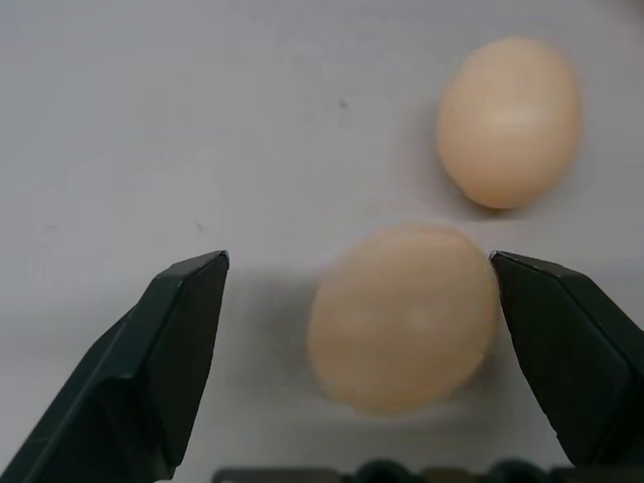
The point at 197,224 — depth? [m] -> about 0.12 meters
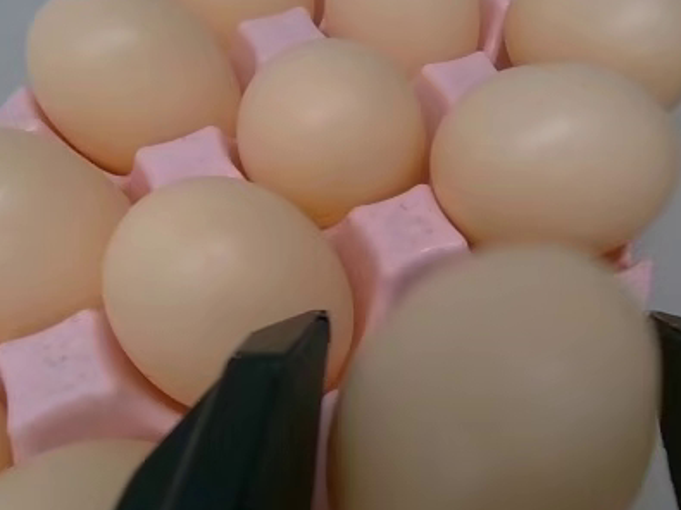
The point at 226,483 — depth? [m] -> about 0.06 meters
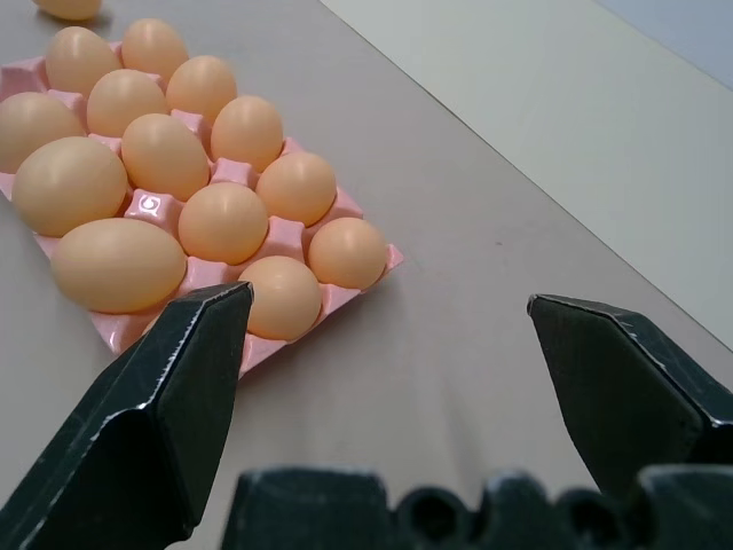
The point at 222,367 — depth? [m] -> about 0.08 meters
